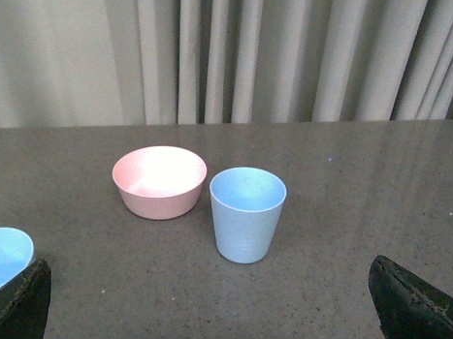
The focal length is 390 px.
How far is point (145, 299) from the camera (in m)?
0.38
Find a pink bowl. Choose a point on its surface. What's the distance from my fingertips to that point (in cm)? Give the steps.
Where the fingertips would meet: at (207, 268), depth ≈ 10.0 cm
Pink bowl: at (158, 179), depth ≈ 55.3 cm
Forward = object depth - fingertip depth = 55.3 - 10.0 = 45.3 cm
Right of the fingertips ≈ -3.4 cm
Down from the fingertips ≈ -2.6 cm
Total distance = √(forward² + right² + down²) = √(45.3² + (-3.4)² + (-2.6)²) = 45.5 cm
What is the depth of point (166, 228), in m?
0.48
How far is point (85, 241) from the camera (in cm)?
45.9
